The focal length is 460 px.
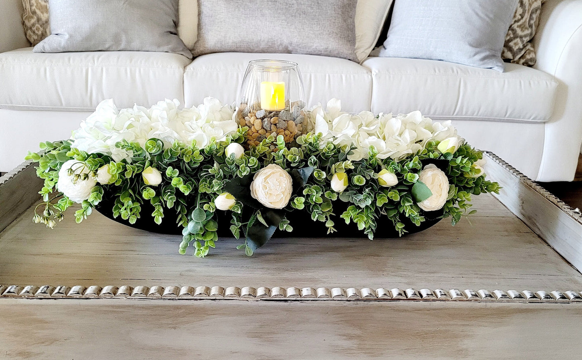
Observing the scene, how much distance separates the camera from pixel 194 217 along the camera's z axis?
681mm

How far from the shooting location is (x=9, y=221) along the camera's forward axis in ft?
2.62

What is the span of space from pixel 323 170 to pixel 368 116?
166 millimetres

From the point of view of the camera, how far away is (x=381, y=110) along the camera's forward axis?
1769mm

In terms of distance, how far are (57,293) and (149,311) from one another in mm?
112

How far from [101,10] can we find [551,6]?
1.88 meters

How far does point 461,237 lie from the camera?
0.81 meters

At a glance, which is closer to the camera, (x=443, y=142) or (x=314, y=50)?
(x=443, y=142)

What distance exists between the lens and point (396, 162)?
0.73m

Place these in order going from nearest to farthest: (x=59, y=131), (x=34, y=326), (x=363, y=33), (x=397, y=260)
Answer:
(x=34, y=326), (x=397, y=260), (x=59, y=131), (x=363, y=33)

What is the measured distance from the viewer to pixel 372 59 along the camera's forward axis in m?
1.94

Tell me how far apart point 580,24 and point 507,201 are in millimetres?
1240

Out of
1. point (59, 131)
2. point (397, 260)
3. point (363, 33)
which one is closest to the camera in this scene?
point (397, 260)

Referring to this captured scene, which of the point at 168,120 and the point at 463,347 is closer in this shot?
the point at 463,347

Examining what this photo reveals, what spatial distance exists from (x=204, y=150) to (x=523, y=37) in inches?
72.2

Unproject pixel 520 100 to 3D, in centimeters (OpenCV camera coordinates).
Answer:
(89, -31, 179)

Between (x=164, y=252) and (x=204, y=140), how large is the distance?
0.18m

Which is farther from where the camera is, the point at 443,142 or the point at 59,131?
the point at 59,131

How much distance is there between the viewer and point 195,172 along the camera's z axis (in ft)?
2.35

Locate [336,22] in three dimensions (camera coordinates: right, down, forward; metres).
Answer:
(0.19, -0.66, 1.94)

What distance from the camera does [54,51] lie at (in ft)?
5.76

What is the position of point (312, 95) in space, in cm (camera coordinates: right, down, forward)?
(8, -32, 173)

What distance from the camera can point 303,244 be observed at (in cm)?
76
